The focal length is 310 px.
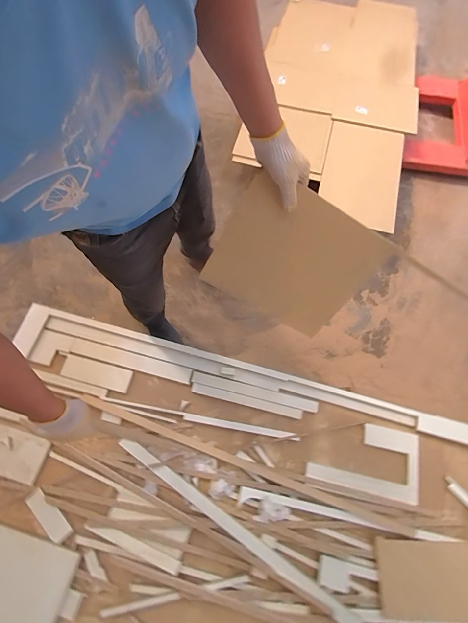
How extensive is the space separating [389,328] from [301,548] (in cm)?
92.3

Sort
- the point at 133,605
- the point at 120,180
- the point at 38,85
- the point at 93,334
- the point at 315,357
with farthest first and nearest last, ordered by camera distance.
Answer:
the point at 315,357 → the point at 93,334 → the point at 133,605 → the point at 120,180 → the point at 38,85

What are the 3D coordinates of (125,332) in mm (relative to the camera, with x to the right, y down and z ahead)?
(-431, 84, 1213)

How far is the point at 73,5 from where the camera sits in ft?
0.575

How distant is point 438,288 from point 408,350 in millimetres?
346

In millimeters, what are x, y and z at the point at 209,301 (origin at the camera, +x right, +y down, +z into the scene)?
(-115, -47, 1413)

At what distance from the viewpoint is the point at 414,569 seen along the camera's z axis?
95.0 cm

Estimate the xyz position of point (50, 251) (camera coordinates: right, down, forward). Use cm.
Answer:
(-86.8, -28.4, 144.4)

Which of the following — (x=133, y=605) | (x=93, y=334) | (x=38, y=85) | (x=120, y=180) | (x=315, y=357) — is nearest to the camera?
(x=38, y=85)

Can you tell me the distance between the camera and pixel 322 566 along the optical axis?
947 mm

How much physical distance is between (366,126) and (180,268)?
125.5cm

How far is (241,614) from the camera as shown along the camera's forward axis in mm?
933

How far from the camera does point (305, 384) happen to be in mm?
1148

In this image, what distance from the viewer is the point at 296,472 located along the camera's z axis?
1.050 meters

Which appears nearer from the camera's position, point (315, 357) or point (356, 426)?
point (356, 426)

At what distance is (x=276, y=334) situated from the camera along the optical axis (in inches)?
54.14

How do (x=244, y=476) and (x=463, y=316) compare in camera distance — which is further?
(x=463, y=316)

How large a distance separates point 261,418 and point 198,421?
0.746 ft

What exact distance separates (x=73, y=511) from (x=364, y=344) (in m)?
1.254

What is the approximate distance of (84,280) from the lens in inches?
56.41

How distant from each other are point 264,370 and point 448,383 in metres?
0.799

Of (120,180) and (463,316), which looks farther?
(463,316)

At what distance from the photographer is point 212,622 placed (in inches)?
36.21
